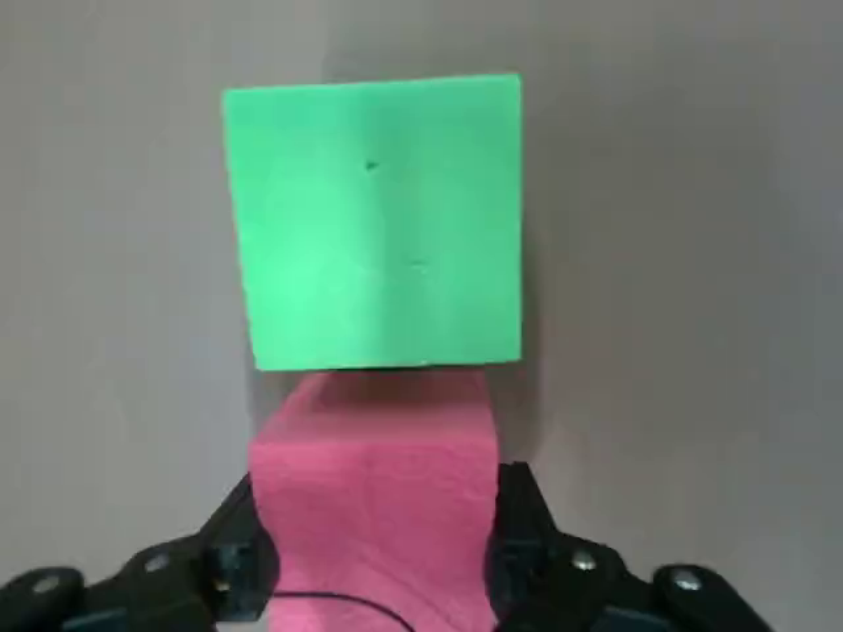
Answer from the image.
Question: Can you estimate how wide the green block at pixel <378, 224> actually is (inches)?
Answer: It's about 2.4 inches across.

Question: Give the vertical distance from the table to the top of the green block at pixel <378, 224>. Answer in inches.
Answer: It reaches 2.2 inches.

